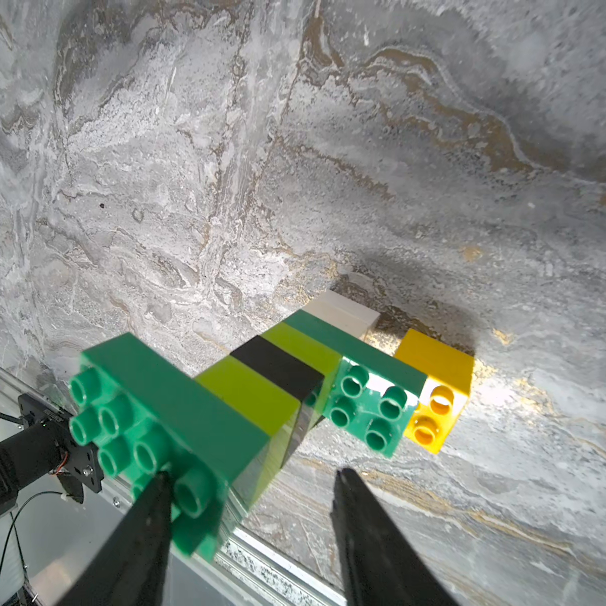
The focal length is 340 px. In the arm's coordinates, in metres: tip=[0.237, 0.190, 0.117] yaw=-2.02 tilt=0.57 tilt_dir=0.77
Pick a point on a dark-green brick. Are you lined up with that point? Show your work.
Dark-green brick: at (155, 398)
Spot straight below the gripper: (261, 489)
Error right in the picture ≈ -0.026 m
Error up in the picture ≈ 0.025 m
Picture right, in the arm's axes = (cos(yaw), sin(yaw)) = (cos(-2.02), sin(-2.02)) = (-0.434, -0.901)
Picture up, in the arm's axes = (-sin(yaw), cos(yaw)) = (0.901, -0.434)
Move = error right × picture right + error up × picture up = -0.026 × (-0.434, -0.901) + 0.025 × (0.901, -0.434) = (0.034, 0.013) m
Goal = tip + move = (0.237, 0.190) + (0.034, 0.013) = (0.271, 0.203) m
Length of the move = √(0.034² + 0.013²) = 0.036 m
Lined up (within 0.02 m)? 0.036 ≥ 0.02, so no
